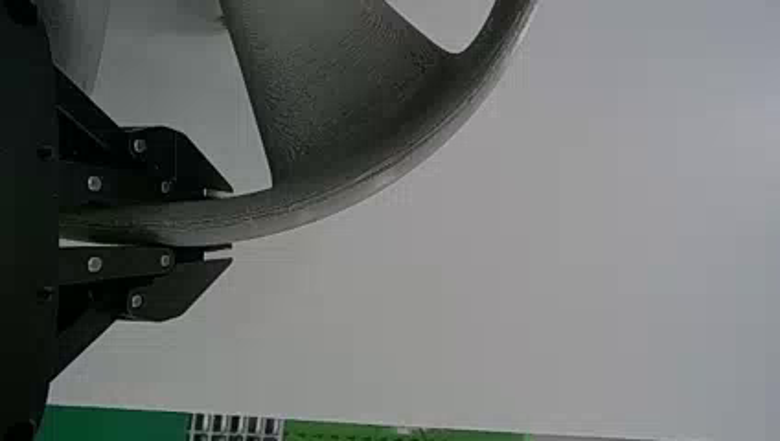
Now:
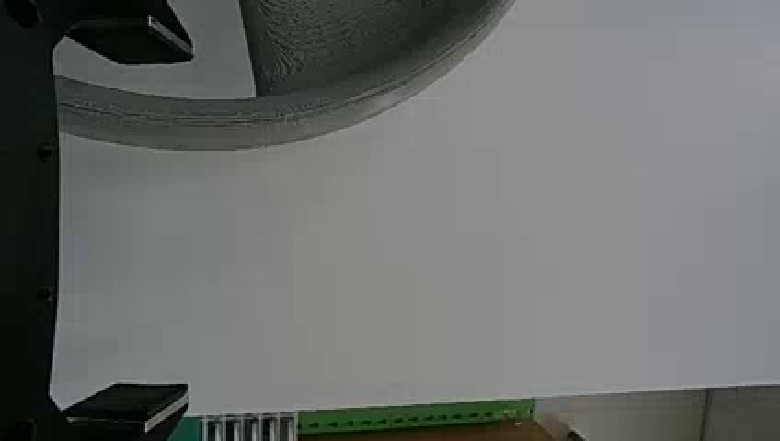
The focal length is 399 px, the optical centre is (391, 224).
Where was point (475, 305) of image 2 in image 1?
[398, 342]
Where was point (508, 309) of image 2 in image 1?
[427, 348]
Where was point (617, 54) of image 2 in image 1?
[534, 144]
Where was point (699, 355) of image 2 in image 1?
[603, 406]
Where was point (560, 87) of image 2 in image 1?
[482, 168]
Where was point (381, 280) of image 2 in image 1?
[320, 313]
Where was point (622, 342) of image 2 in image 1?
[530, 387]
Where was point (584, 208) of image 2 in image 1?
[499, 268]
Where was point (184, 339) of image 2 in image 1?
[157, 345]
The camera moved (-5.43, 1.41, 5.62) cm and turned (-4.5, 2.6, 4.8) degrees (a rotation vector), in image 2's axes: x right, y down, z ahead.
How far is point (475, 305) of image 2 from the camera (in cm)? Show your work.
In image 1: (398, 342)
Lens distortion: small
Without the rotation = (398, 342) rotated by (4.5, -2.6, -4.8) degrees = (388, 308)
Shift in x = 388 - 475 = -87 px
Pixels from centre = 388 - 391 = -3 px
Depth = (focal length · move right - pixels from centre · move ahead) / shift = (399 · (-5.43) - (-3) · 5.62) / (-87) = (-2166.57 - (-16.86)) / (-87) = -2149.71 / (-87) = 24.7 cm
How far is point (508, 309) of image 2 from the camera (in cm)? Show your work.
In image 1: (427, 348)
Lens distortion: small
Without the rotation = (427, 348) rotated by (4.5, -2.6, -4.8) degrees = (417, 311)
Shift in x = 417 - 508 = -91 px
Pixels from centre = 417 - 391 = 26 px
Depth = (focal length · move right - pixels from centre · move ahead) / shift = (399 · (-5.43) - 26 · 5.62) / (-91) = (-2166.57 - 146.12) / (-91) = -2312.69 / (-91) = 25.4 cm
